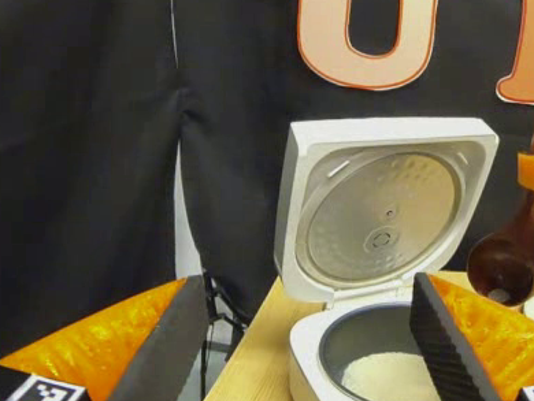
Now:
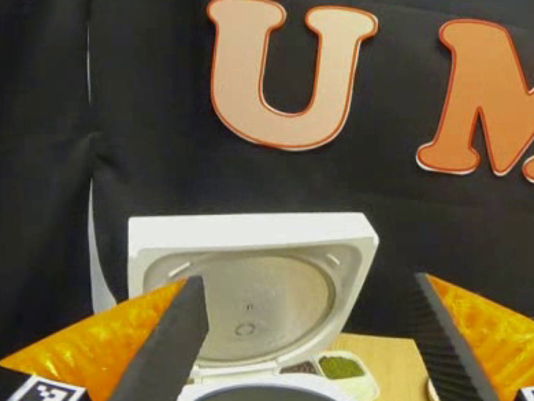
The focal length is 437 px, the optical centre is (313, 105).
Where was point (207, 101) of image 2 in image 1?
[294, 50]
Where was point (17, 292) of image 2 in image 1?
[111, 249]
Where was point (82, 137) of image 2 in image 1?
[170, 94]
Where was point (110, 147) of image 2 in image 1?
[196, 102]
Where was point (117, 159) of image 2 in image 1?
[203, 114]
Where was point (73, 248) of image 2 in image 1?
[161, 203]
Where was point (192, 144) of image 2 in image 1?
[276, 94]
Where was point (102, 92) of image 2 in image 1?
[188, 49]
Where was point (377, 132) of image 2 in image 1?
[458, 68]
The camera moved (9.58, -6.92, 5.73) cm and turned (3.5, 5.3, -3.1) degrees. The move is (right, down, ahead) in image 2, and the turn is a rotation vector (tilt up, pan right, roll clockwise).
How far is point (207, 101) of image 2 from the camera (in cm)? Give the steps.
Match in image 1: (294, 50)
Lens distortion: too large to triangulate
Depth by eye ≈ 85.9 cm
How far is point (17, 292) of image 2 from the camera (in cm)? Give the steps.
Match in image 1: (111, 249)
Lens distortion: too large to triangulate
Depth by eye ≈ 63.4 cm
